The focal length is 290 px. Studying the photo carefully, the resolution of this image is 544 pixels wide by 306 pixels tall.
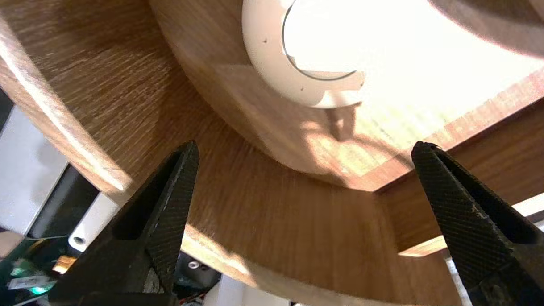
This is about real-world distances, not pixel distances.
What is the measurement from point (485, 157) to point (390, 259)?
101 mm

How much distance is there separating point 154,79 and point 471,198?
176 mm

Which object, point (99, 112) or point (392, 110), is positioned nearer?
point (99, 112)

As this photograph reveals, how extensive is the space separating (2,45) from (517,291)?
7.24 inches

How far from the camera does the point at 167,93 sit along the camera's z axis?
19.0 centimetres

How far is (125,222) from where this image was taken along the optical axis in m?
0.074

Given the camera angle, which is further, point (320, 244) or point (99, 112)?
point (320, 244)

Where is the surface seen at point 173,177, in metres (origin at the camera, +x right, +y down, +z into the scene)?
(-0.030, 0.008, 0.089)

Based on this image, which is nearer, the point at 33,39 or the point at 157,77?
the point at 33,39

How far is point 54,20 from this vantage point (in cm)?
13.0

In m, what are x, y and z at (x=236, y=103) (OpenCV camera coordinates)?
(-0.028, -0.040, 0.230)

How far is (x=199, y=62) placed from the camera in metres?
0.211

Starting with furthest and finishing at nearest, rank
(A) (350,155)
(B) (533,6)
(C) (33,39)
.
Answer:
(A) (350,155)
(B) (533,6)
(C) (33,39)

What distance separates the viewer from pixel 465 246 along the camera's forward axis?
82 millimetres

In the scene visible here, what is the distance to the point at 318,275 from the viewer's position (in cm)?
17.8

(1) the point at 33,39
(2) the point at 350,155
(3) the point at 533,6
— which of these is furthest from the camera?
(2) the point at 350,155

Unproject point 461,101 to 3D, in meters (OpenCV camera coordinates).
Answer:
(0.138, -0.037, 0.207)

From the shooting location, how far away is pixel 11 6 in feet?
0.373

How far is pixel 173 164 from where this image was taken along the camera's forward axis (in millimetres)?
95

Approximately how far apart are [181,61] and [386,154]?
0.587 feet

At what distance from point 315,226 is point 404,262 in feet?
0.221

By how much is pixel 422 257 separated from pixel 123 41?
0.245 meters

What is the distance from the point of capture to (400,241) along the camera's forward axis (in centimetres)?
21.4
